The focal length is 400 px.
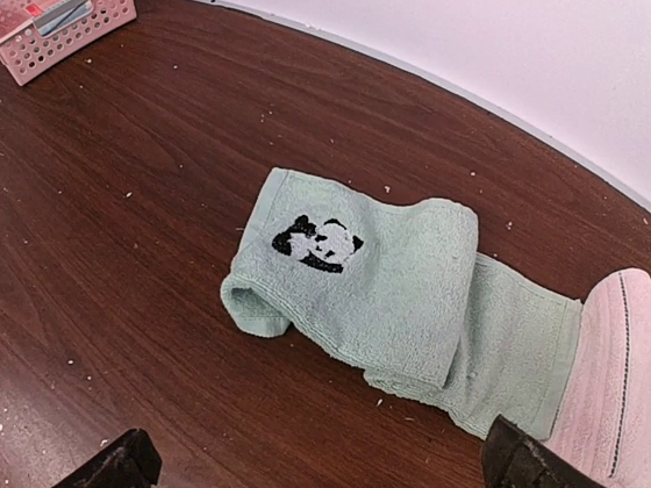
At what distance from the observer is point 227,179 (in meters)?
0.326

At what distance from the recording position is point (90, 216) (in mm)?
304

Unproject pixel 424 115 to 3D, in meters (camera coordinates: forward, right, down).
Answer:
(0.373, 0.100, -0.128)

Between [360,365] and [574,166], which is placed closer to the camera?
[360,365]

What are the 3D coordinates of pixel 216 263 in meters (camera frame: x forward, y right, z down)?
(0.290, -0.082, 0.014)

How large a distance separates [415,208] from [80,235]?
278mm

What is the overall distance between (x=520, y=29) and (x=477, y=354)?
0.316 meters

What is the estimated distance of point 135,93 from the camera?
37.7 centimetres

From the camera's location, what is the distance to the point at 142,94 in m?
0.377

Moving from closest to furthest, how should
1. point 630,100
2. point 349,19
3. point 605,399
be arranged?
point 605,399, point 630,100, point 349,19

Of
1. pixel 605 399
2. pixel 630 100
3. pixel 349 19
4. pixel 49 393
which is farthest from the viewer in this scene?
pixel 349 19

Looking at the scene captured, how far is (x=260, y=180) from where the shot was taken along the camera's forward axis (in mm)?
327

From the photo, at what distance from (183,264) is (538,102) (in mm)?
398

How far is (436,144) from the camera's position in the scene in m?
0.356

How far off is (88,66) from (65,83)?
37 mm

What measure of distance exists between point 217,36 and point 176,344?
1.209 ft

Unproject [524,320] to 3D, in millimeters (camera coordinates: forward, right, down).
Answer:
(270, 152, 57)

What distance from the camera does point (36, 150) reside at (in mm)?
339

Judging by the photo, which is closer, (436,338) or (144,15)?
(436,338)

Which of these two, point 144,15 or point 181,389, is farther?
point 144,15

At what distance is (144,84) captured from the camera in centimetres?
38.4

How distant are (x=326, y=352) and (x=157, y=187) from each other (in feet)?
0.668

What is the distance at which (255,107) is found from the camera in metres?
0.368
